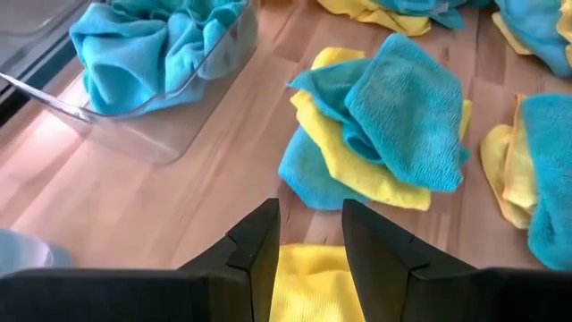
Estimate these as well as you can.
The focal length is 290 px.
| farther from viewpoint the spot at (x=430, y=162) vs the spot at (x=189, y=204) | The spot at (x=189, y=204) |
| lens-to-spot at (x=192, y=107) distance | 344 mm |
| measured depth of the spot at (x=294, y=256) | 267 mm |
